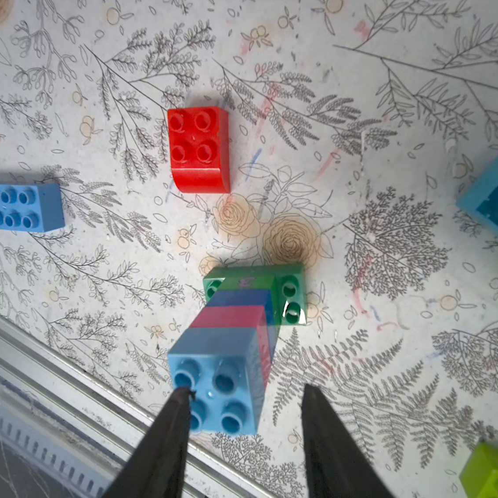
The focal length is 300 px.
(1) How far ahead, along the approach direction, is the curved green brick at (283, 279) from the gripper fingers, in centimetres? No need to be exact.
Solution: 9 centimetres
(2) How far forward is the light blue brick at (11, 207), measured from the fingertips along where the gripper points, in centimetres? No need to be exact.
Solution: 14 centimetres
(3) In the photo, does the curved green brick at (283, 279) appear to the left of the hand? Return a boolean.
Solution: False
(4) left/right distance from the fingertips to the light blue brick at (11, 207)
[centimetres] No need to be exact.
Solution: 17 centimetres to the left
